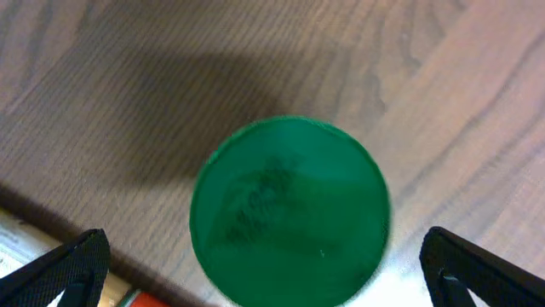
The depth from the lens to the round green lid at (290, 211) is 0.088 m.
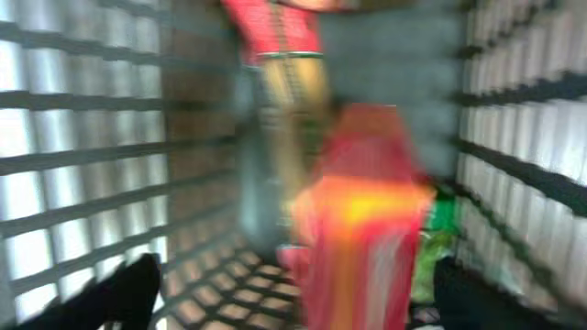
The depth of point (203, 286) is 0.282 m.
